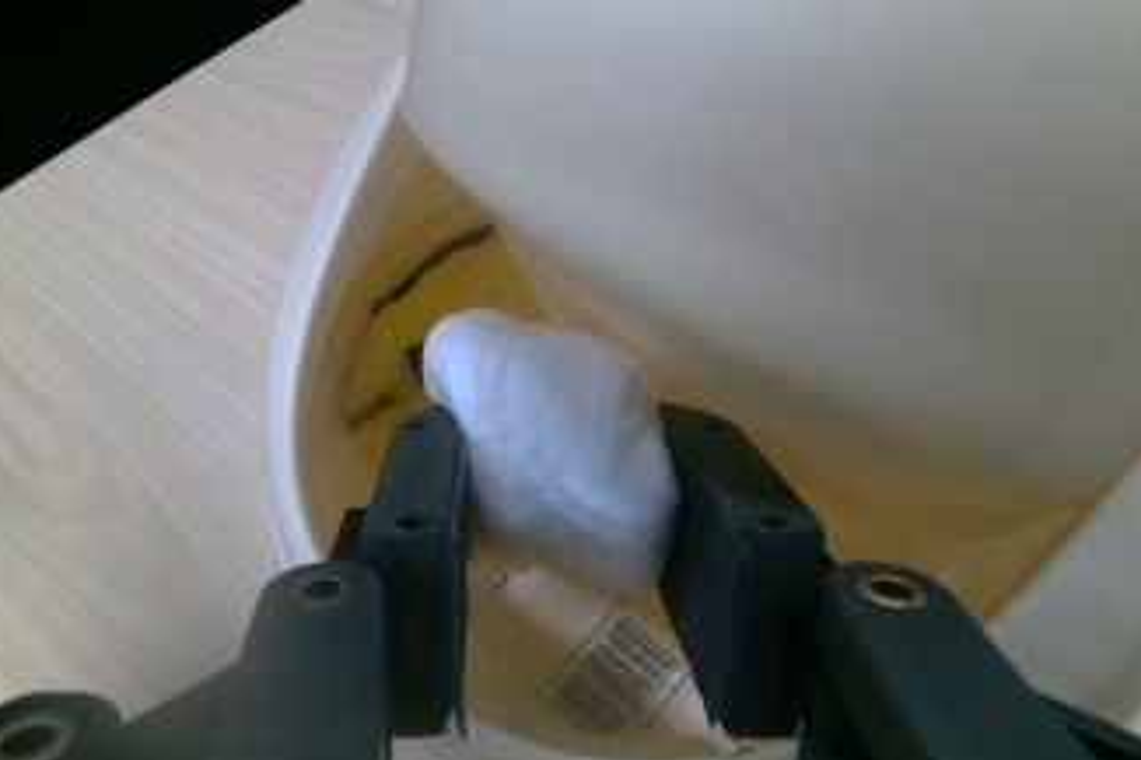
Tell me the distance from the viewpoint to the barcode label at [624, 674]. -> about 8.9 inches
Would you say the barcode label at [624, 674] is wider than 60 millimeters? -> no
